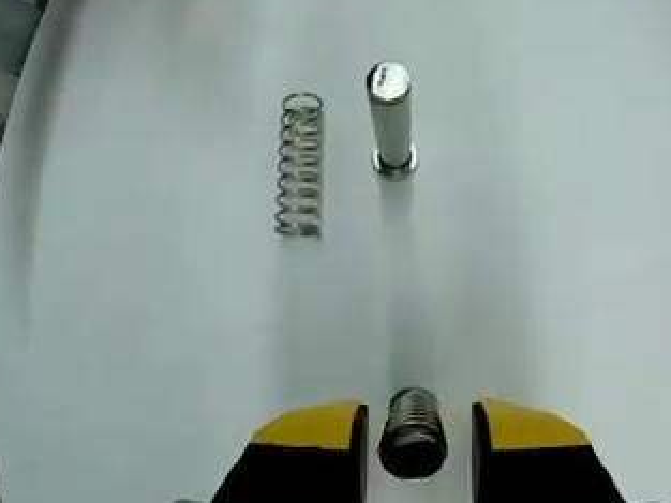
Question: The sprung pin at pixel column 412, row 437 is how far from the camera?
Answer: I'd estimate 104 mm.

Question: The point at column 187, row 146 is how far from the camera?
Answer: I'd estimate 180 mm.

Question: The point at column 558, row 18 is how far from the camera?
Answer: I'd estimate 165 mm.

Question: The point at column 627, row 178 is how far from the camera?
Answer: I'd estimate 149 mm.

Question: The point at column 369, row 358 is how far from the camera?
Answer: I'd estimate 154 mm.

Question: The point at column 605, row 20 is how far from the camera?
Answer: I'd estimate 161 mm.

